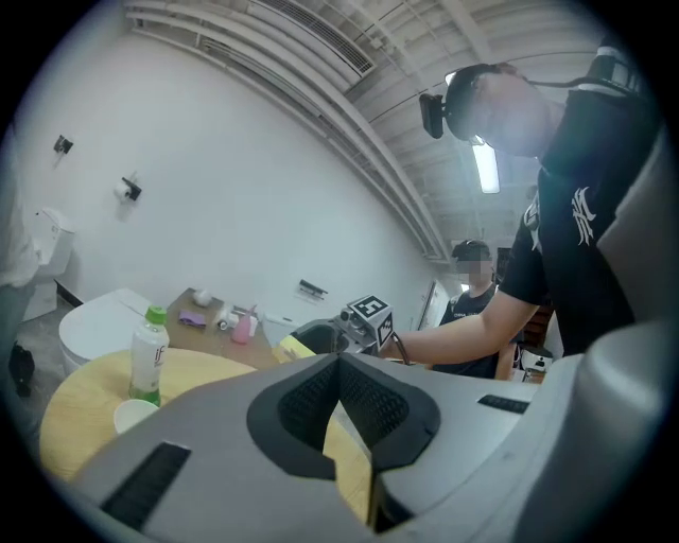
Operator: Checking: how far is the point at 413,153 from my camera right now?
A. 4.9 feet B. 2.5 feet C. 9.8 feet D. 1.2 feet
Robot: A.
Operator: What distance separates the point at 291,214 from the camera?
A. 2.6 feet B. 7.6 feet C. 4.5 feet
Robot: C.
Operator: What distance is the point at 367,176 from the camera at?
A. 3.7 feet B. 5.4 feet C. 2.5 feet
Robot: B.
